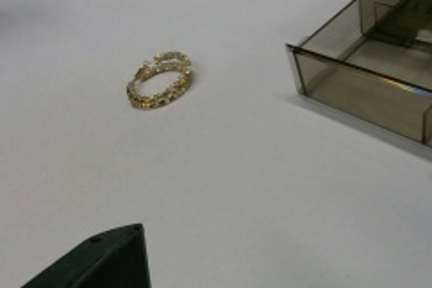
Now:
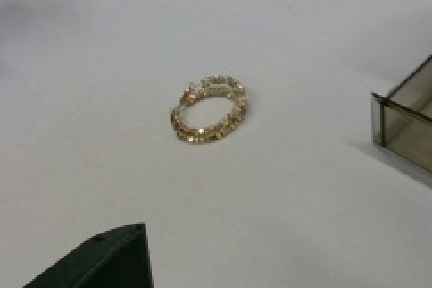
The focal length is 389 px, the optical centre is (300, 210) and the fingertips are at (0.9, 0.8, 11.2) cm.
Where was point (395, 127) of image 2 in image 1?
[317, 79]
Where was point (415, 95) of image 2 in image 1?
[332, 48]
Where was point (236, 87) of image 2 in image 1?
[183, 59]
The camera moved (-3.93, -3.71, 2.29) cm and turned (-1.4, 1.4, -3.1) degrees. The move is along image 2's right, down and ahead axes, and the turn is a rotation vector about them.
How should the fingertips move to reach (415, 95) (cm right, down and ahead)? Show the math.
Match in image 1: (332, 48)
Lens distortion: small
With the camera's turn undone = (332, 48) rotated by (1.4, -1.4, 3.1) degrees = (332, 39)
Shift in x = 332 - 415 = -83 px
Pixels from centre = 332 - 300 = 32 px
Depth = (focal length * move right - pixels from centre * move ahead) / shift = (389 * (-3.93) - 32 * 2.29) / (-83) = (-1528.77 - 73.28) / (-83) = -1602.05 / (-83) = 19.3 cm
Right of the camera = (x - centre x) * depth / focal length = (415 - 300) * 19.3 / 389 = 5.7 cm
Down from the camera = (y - centre y) * depth / focal length = (95 - 210) * 19.3 / 389 = -5.7 cm
Offset = (right, down, depth) - fingertips = (5.7, -5.7, 19.3) - (0.9, 0.8, 11.2) = (4.8, -6.5, 8.1) cm
Would the fingertips close on that exact spot? no
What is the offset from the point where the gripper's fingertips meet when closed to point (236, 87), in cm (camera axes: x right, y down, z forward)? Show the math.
Match in image 1: (183, 59)
Lens distortion: small
With the camera's turn undone = (183, 59) rotated by (1.4, -1.4, 3.1) degrees = (180, 40)
Shift in x = 180 - 236 = -56 px
Pixels from centre = 180 - 300 = -120 px
Depth = (focal length * move right - pixels from centre * move ahead) / shift = (389 * (-3.93) - (-120) * 2.29) / (-56) = (-1528.77 - (-274.8)) / (-56) = -1253.97 / (-56) = 22.4 cm
Right of the camera = (x - centre x) * depth / focal length = (236 - 300) * 22.4 / 389 = -3.7 cm
Down from the camera = (y - centre y) * depth / focal length = (87 - 210) * 22.4 / 389 = -7.1 cm
Offset = (right, down, depth) - fingertips = (-3.7, -7.1, 22.4) - (0.9, 0.8, 11.2) = (-4.6, -7.9, 11.2) cm
Would the fingertips close on that exact spot? no
